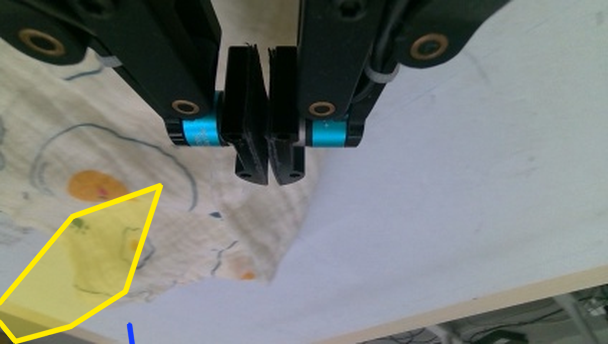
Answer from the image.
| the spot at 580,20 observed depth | 12.4 cm. |
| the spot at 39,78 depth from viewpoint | 14.9 cm. |
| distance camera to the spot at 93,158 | 16.6 cm. |
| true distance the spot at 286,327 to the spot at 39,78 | 30.0 cm. |
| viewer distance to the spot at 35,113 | 15.8 cm. |
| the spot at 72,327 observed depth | 37.2 cm. |
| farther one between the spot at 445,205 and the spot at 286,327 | The spot at 286,327. |
